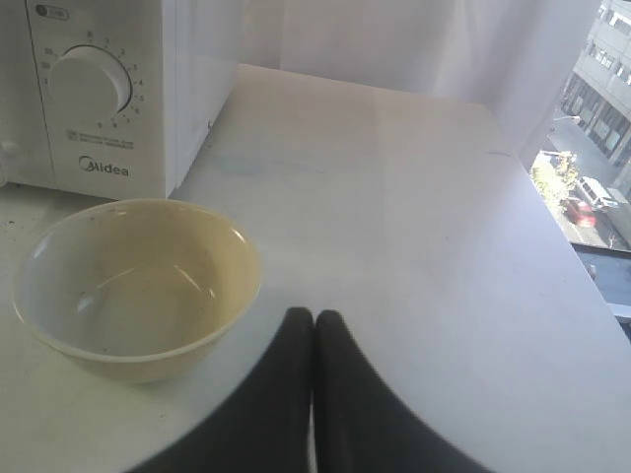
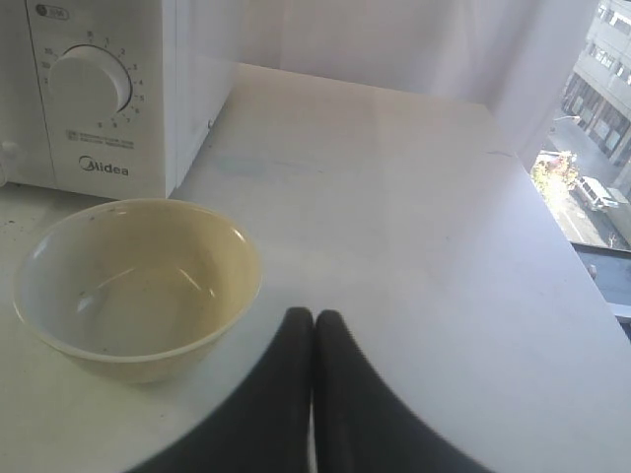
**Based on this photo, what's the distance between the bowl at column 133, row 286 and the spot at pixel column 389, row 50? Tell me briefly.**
About 58.5 cm, straight-line.

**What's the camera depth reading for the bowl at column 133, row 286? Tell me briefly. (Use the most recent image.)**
The depth is 32.4 cm.

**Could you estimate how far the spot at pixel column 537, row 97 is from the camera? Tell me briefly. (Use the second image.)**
Approximately 76.3 cm.

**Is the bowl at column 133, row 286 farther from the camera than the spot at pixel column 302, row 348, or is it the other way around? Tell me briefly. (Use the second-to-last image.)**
The more distant is the bowl at column 133, row 286.

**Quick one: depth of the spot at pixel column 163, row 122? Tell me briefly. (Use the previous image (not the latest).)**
34.5 cm, roughly.

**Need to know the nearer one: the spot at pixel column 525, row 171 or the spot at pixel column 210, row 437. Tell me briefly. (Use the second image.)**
The spot at pixel column 210, row 437 is nearer the lens.

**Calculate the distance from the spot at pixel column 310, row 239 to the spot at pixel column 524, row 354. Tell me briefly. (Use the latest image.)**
I'd say 18.3 cm.

